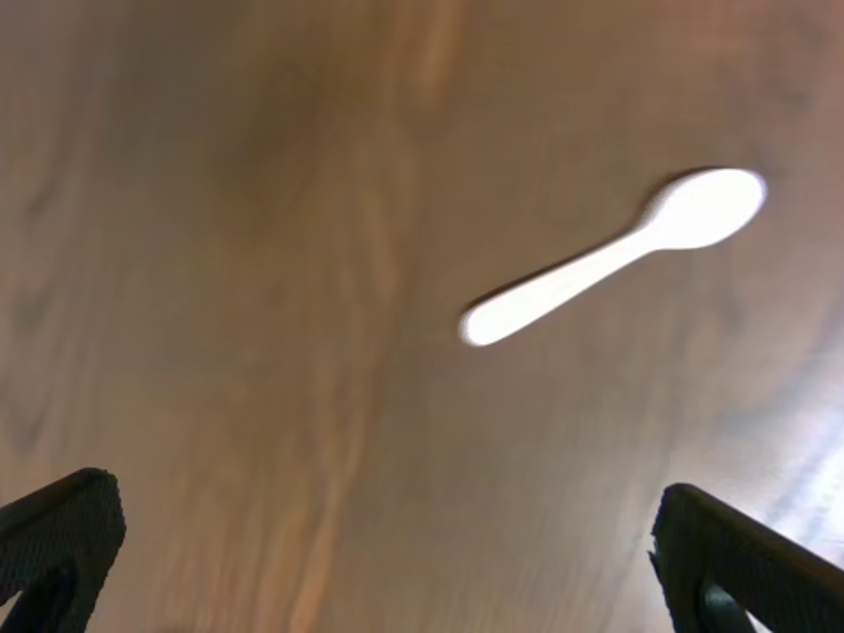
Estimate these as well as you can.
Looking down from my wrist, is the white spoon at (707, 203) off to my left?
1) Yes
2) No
2)
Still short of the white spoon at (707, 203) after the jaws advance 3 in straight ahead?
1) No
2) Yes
2)
